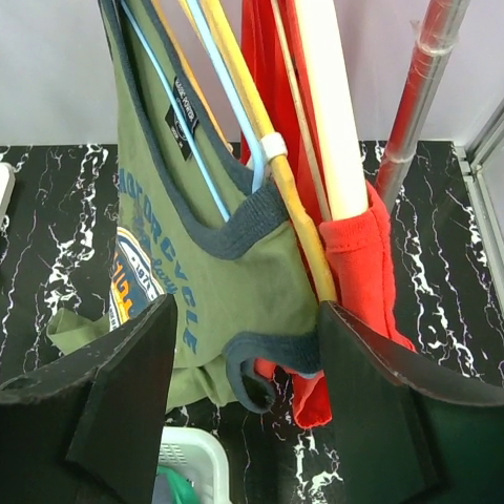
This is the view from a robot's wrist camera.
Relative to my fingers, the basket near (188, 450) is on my left.
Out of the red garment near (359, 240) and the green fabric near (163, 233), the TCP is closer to the red garment.
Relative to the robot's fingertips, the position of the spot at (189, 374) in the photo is lower.
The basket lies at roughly 16 inches from the camera.
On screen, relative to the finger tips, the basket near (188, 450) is lower.
